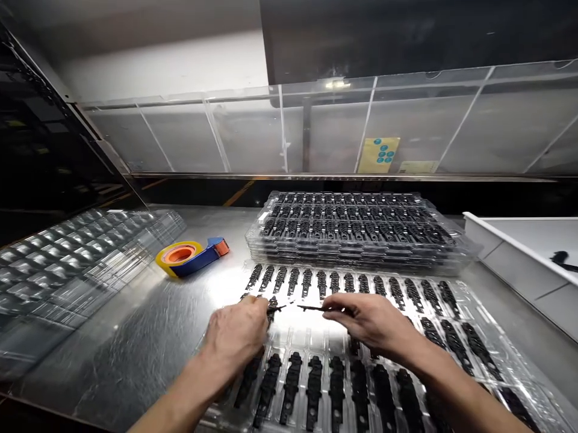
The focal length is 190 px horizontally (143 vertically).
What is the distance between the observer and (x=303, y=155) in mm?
603

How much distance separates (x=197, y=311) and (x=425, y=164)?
769 millimetres

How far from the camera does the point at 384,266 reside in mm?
446

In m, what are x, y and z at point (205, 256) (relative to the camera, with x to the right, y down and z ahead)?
(-0.211, 0.135, 0.469)

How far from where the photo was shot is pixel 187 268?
0.446 metres

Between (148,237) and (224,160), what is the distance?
39.4 cm

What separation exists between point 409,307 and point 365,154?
0.511m

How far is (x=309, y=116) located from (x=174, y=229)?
0.596 metres

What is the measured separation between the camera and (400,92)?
441 millimetres

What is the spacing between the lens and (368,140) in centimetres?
53.4

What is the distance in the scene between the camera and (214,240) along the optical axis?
19.74 inches

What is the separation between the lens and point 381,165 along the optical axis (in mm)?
583

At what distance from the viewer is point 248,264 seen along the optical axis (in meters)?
0.479

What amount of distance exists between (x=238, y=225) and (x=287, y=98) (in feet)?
1.626

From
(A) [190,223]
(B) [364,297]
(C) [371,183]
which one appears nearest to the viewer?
(B) [364,297]

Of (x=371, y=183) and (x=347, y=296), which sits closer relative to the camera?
(x=347, y=296)

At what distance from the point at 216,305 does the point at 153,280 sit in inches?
10.32

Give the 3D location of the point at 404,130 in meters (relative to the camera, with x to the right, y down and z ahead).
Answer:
(0.298, -0.295, 0.507)

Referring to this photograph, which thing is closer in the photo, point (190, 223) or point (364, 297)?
point (364, 297)

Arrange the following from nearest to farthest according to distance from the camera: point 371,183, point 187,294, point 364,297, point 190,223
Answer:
point 364,297 < point 187,294 < point 190,223 < point 371,183

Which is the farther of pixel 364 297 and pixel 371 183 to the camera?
pixel 371 183

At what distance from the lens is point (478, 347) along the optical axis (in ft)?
0.993

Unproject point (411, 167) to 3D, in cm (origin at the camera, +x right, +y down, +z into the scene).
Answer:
(35.9, -19.0, 57.6)
